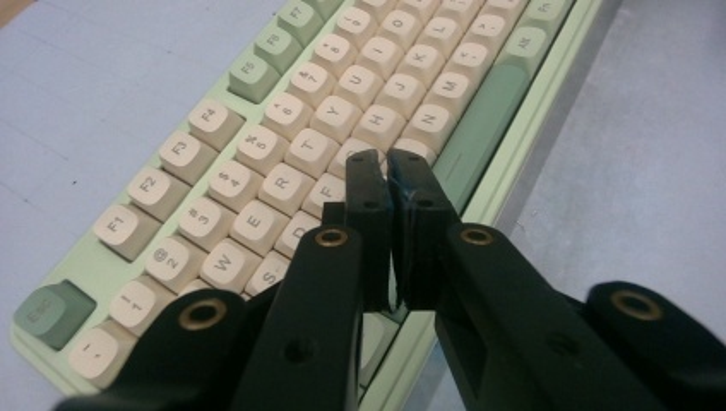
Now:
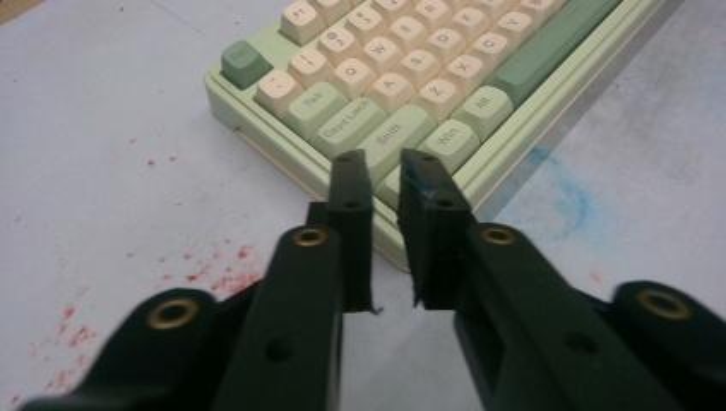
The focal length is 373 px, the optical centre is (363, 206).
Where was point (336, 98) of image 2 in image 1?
hidden
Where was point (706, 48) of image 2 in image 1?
[610, 159]
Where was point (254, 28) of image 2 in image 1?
[96, 188]
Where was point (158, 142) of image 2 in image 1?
out of view
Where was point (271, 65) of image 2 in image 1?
[94, 302]
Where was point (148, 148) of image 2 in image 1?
out of view
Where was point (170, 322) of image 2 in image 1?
on the gripper
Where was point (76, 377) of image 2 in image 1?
out of view
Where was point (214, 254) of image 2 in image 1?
out of view
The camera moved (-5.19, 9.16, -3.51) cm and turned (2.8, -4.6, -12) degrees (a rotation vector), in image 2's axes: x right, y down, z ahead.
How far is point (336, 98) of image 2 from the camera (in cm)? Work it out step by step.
Match in image 1: hidden, so can't triangulate
Depth ≈ 16.2 cm
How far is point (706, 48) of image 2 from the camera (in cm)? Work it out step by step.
Match in image 1: (610, 159)
Lens distortion: small
Corrected for the turn = (610, 159) rotated by (-2.8, 4.6, 12) degrees = (658, 234)
Parallax in y = 234 − 48 = 186 px
Pixels from centre = 234 − 206 = 28 px
Depth = (focal length × move down − pixels from centre × move ahead) / parallax = (373 × 9.16 − 28 × (-3.51)) / 186 = (3416.68 − (-98.28)) / 186 = 3514.96 / 186 = 18.9 cm
